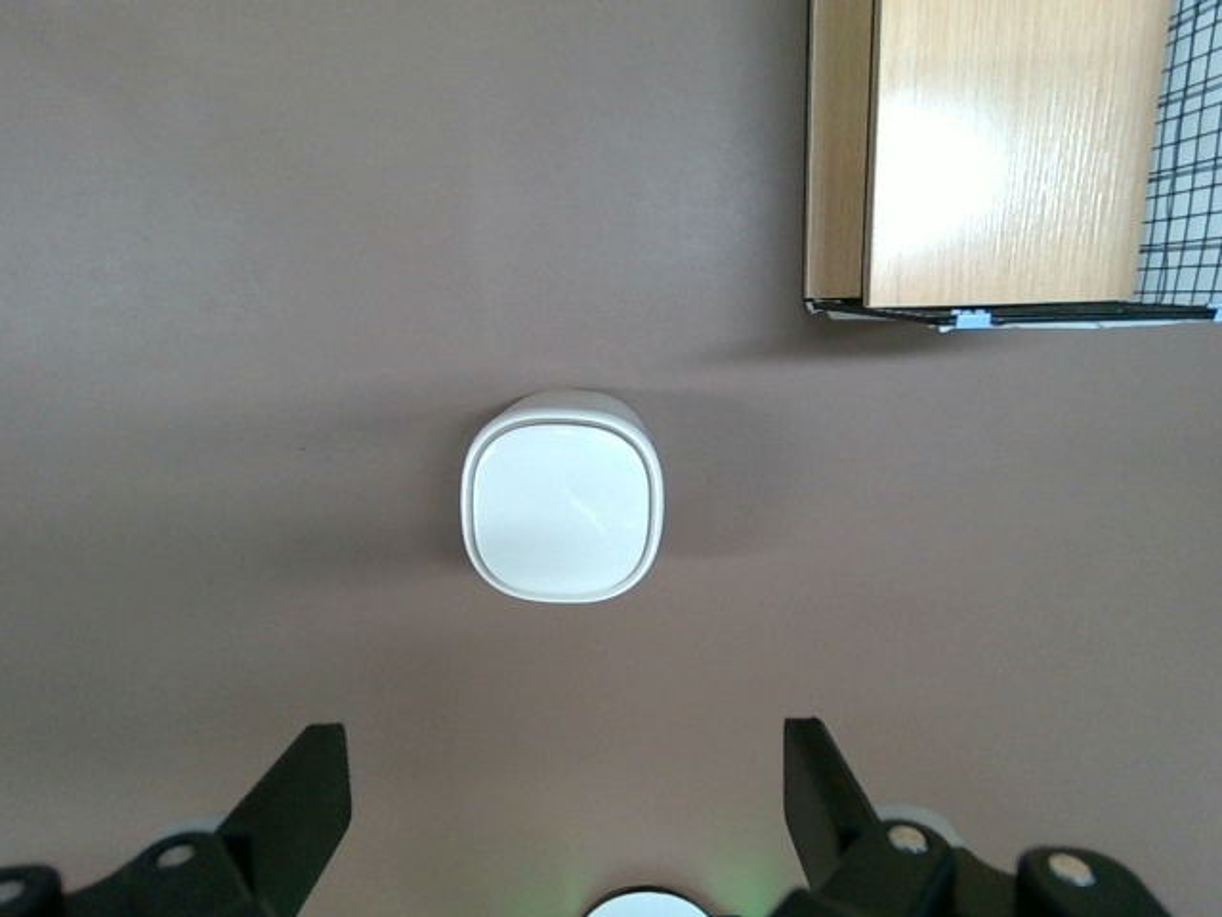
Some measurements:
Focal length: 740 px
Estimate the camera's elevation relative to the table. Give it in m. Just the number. 0.598
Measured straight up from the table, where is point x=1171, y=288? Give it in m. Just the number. 0.194
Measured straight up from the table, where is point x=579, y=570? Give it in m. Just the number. 0.135
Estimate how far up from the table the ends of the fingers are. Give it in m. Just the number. 0.459
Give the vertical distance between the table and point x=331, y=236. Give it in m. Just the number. 0.000
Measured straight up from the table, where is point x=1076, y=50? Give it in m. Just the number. 0.161
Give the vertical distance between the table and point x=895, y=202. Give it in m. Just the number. 0.160
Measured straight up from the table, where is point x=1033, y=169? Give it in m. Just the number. 0.161
